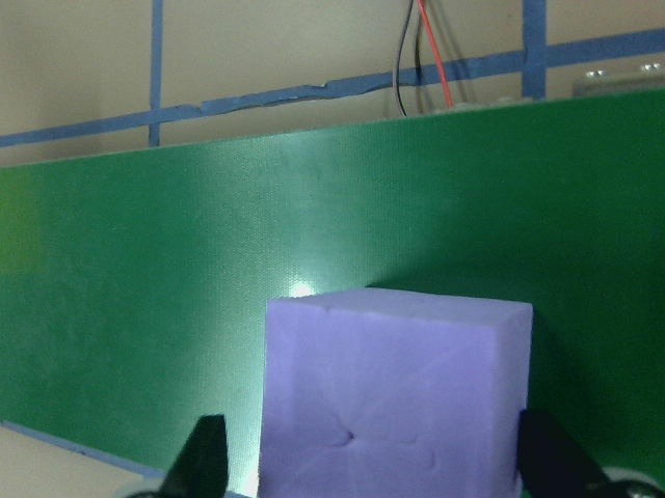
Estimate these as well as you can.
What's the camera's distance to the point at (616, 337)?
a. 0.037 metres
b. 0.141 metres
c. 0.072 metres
b.
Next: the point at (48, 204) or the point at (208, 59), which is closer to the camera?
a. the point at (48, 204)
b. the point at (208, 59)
a.
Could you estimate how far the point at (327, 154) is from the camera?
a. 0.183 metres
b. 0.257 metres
a.
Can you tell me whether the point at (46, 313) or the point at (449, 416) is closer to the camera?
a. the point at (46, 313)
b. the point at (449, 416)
b.
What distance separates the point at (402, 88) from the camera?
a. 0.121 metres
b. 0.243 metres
b.
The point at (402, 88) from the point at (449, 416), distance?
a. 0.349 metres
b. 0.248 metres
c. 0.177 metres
c.
